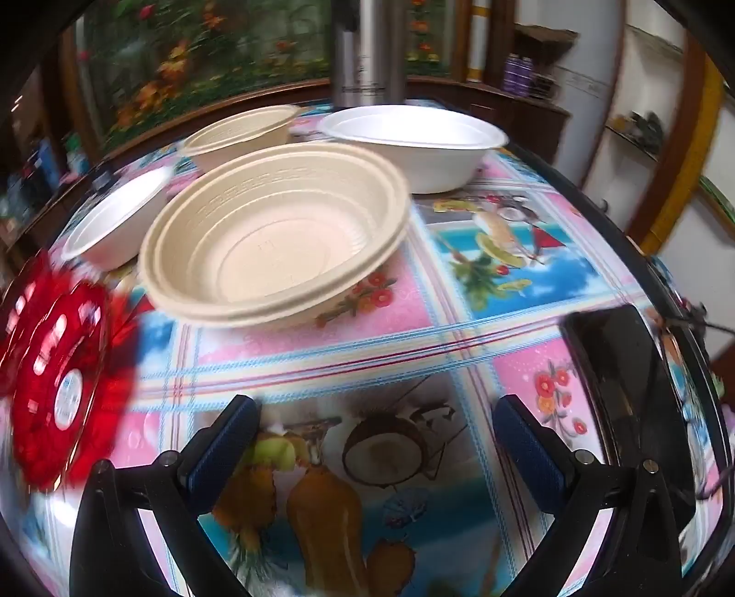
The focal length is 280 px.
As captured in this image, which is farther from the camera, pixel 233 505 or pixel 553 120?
pixel 553 120

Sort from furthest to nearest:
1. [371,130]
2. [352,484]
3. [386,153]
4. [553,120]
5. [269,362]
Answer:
[553,120] > [371,130] > [386,153] > [269,362] > [352,484]

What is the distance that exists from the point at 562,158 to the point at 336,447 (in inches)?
67.26

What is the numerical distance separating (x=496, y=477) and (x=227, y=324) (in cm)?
12.0

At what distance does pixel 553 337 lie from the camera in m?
0.134

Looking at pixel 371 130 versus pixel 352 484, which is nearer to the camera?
pixel 352 484

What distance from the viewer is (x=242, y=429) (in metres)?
0.093

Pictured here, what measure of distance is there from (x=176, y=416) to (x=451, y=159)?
0.217 meters

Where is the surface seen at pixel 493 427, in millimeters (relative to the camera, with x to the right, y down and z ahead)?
(51, 48, 108)

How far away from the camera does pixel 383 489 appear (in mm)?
95

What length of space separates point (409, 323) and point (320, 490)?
0.088 meters

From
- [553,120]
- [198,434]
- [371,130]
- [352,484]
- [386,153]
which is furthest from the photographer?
[553,120]

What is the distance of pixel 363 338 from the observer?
135 mm

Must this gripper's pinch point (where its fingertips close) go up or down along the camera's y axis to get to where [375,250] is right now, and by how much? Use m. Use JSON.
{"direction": "up", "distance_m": 0.061}

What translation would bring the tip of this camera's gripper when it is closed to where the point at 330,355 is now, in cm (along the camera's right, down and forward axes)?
(-2.2, -1.8, 0.0)

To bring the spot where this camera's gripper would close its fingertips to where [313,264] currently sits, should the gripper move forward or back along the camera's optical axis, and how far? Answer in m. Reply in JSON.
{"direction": "forward", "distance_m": 0.035}

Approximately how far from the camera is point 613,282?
160 mm

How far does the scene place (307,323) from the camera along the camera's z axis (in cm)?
14.0

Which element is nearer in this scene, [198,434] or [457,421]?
[198,434]

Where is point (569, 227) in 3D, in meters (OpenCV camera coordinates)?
(0.172, -0.079, 0.198)

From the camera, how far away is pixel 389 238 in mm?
108

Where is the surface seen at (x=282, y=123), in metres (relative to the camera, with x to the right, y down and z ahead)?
(-0.093, -0.194, 0.224)

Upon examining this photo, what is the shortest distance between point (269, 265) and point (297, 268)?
0.066 feet

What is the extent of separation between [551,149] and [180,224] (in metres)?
1.660

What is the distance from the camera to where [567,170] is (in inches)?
43.75

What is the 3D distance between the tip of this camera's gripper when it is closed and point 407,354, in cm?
2.3

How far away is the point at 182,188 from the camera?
248 millimetres
